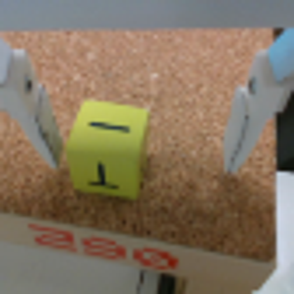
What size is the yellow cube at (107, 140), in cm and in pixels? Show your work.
Physical size ≈ 4.3 cm
Edge pixels: (100, 190), (113, 103)
Apparent size = √((113 - 100)² + (190 - 103)²) = 88 px
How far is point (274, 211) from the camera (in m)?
0.186
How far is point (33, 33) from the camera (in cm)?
27.1
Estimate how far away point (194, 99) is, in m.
0.233
